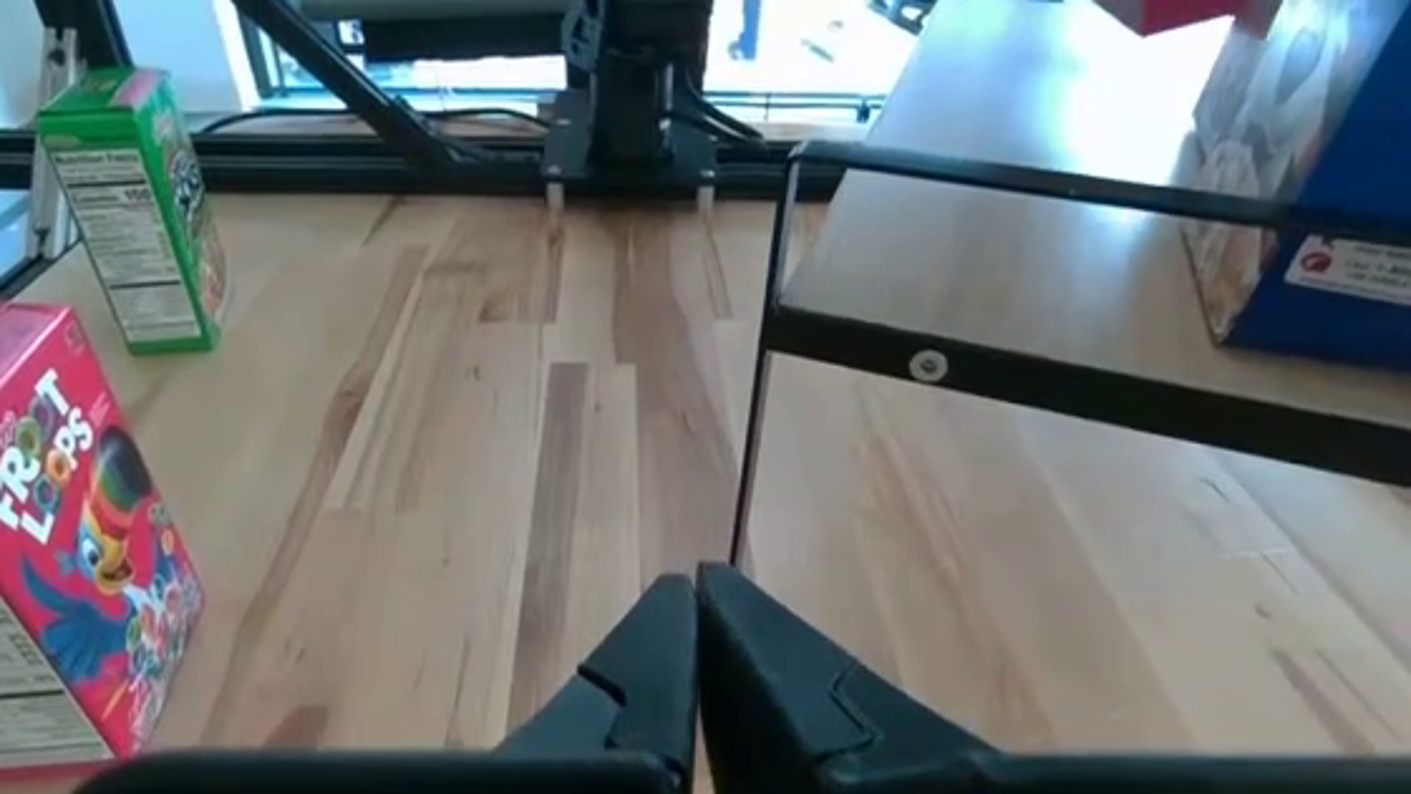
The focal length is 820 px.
Q1. What gripper opening do I need for the green cereal box at (x=114, y=134)?
Options: 1.7 cm | 3.2 cm | 6.3 cm
A1. 6.3 cm

Q2. hey which is further back, the blue box at (x=1301, y=117) or the green cereal box at (x=114, y=134)
Options: the green cereal box | the blue box
A2. the green cereal box

